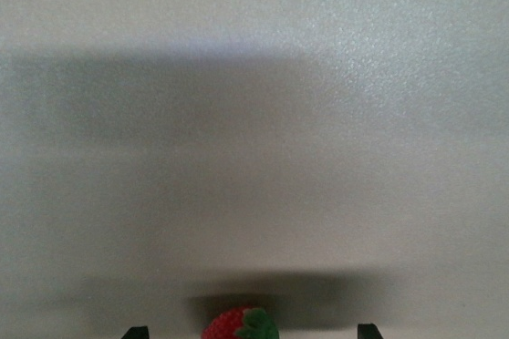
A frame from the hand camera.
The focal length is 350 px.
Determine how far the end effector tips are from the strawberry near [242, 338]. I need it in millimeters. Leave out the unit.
17
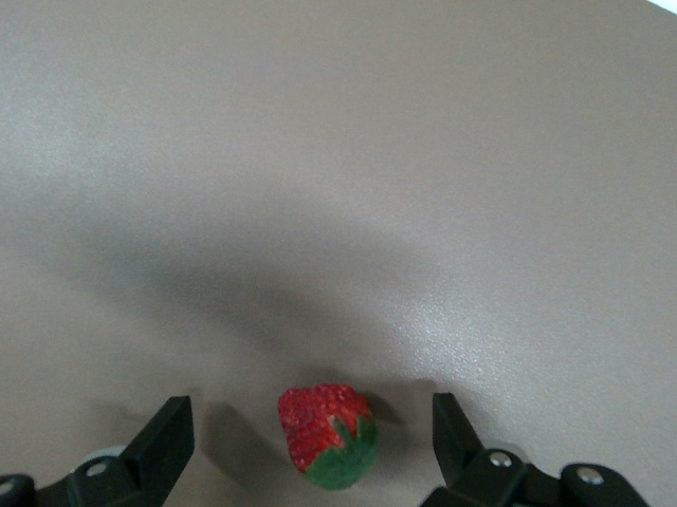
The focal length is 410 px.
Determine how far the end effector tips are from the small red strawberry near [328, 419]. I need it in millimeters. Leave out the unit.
35
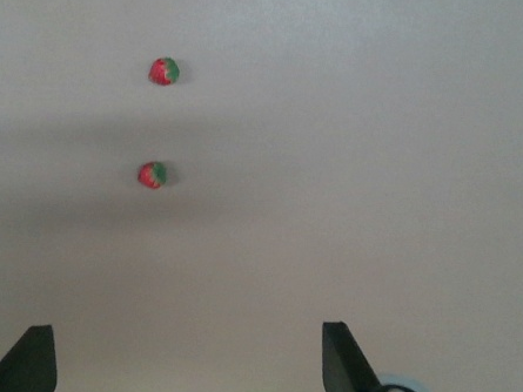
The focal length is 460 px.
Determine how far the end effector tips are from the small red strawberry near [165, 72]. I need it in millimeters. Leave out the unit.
404
